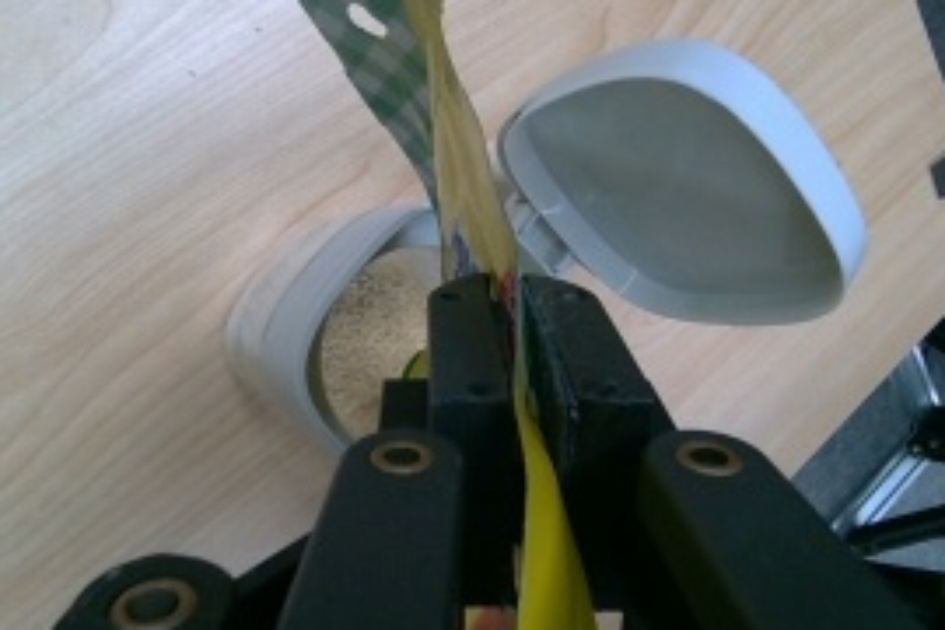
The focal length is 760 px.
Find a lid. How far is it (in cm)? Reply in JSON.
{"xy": [673, 180], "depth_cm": 17.1}
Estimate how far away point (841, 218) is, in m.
0.147
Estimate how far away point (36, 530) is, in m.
0.252
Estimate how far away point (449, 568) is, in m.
0.062
